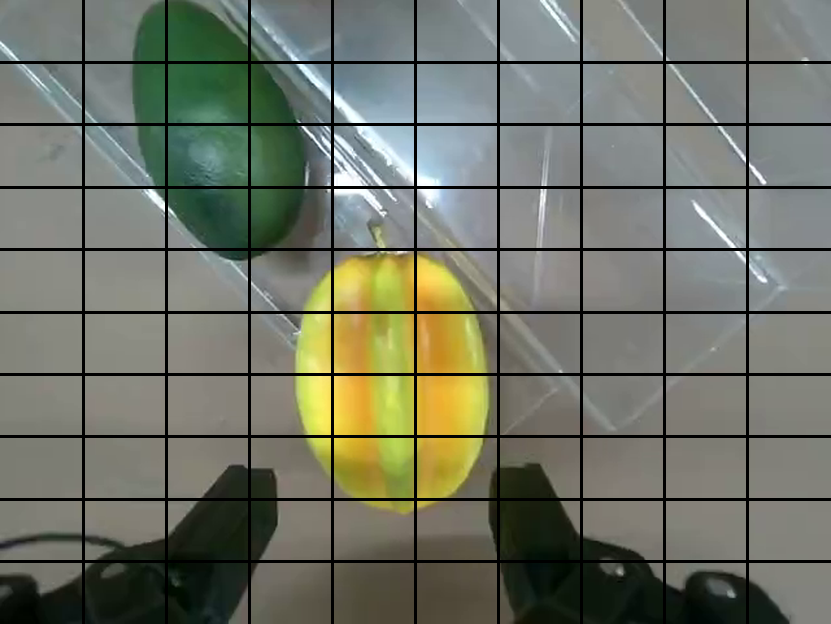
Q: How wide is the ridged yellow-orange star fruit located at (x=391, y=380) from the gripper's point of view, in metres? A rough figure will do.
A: My estimate is 0.07 m.
